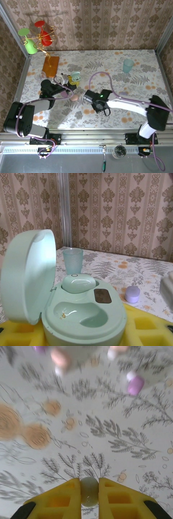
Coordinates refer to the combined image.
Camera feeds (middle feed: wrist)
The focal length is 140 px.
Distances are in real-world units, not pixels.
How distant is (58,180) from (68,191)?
8.0 centimetres

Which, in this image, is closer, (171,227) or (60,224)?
(171,227)

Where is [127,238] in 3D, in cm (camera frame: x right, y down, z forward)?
(22.2, -11.2, 76.5)

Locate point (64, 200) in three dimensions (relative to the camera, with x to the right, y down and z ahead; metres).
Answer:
(-0.129, -0.343, 0.811)

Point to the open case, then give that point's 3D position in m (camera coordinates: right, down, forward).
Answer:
(84, 317), at (-0.001, 0.027, 0.064)

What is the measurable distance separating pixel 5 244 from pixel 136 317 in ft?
1.948

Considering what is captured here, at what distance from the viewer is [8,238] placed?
21.74 inches

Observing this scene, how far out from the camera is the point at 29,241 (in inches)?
2.10

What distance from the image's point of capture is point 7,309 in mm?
48

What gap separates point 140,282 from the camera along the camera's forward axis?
0.510 metres

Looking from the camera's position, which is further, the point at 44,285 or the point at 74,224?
the point at 74,224

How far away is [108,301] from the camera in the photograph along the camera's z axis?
7.0 cm

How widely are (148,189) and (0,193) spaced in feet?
2.027

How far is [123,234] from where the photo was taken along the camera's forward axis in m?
0.767

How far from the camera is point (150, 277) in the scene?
1.775ft

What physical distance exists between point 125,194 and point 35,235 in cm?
73.5

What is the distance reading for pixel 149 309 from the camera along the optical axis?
38.8 centimetres

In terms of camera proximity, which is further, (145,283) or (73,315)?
(145,283)
